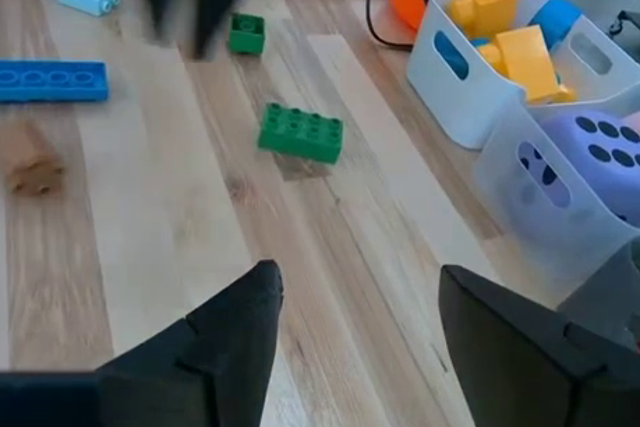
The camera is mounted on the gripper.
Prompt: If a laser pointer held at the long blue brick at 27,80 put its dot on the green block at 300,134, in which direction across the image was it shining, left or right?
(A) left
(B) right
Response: B

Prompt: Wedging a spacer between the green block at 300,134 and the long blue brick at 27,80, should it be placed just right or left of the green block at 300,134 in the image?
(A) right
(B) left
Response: B

